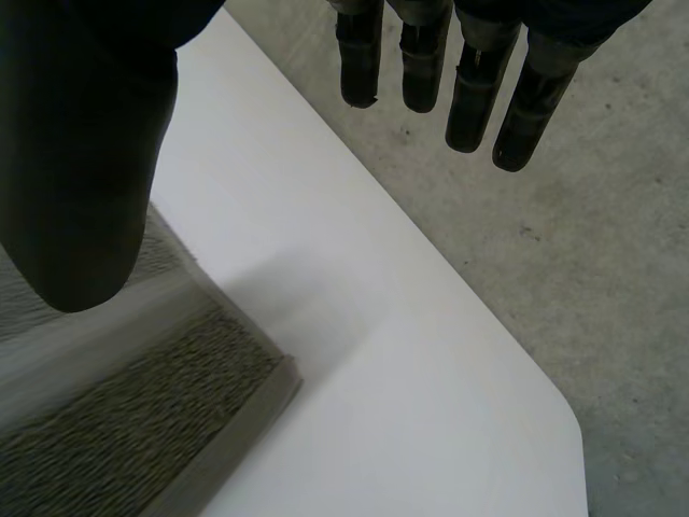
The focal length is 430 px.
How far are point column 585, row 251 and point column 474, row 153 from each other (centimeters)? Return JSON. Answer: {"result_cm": 18.4}
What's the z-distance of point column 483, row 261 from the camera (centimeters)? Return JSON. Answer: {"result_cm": 58.2}
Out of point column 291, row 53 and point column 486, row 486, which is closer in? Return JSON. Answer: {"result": "point column 486, row 486"}
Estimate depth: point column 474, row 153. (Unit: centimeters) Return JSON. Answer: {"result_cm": 55.2}
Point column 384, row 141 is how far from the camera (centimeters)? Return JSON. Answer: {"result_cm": 60.0}
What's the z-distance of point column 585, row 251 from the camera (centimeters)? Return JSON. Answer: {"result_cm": 52.2}
